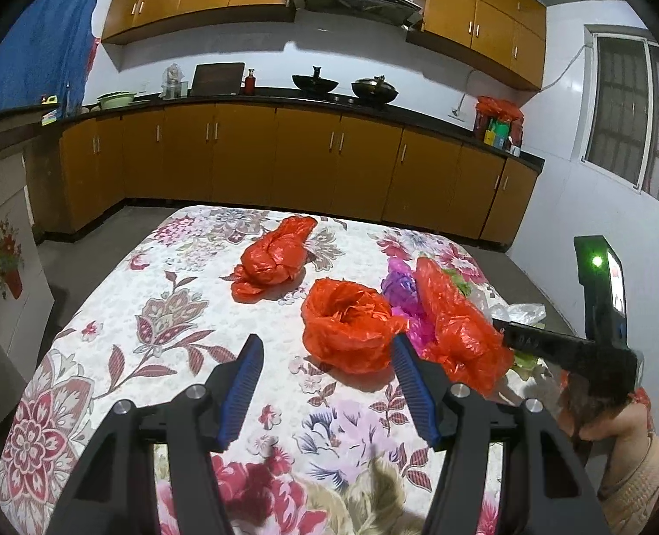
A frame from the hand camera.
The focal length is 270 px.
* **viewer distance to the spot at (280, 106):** 1.32 m
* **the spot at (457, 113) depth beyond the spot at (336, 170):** 0.25 m
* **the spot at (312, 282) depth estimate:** 0.31 m
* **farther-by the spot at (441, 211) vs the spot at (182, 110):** 0.44 m
